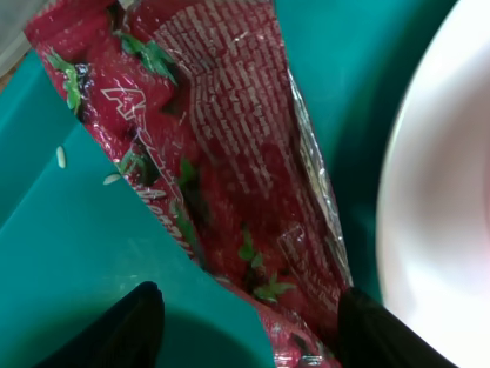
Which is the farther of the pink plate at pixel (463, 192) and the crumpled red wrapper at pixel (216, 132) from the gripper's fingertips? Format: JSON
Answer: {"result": "pink plate"}
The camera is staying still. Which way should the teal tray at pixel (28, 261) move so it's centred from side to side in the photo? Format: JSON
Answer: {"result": "right"}
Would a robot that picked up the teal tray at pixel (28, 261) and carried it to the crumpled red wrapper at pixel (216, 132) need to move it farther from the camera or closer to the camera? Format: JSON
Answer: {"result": "closer"}
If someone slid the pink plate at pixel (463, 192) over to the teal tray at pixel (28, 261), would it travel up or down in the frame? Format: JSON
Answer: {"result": "down"}
